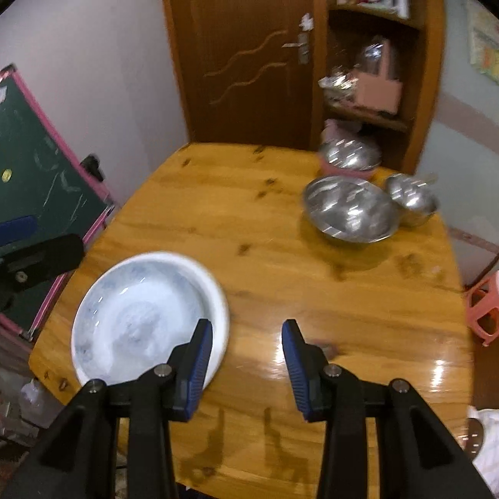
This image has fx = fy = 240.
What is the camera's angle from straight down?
40 degrees.
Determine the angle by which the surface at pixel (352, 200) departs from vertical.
47 degrees.
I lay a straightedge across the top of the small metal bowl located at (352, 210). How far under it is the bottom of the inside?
4.4 cm.
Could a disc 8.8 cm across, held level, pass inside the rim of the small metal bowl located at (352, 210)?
Yes.
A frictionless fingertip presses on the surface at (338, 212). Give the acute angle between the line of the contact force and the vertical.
27 degrees.
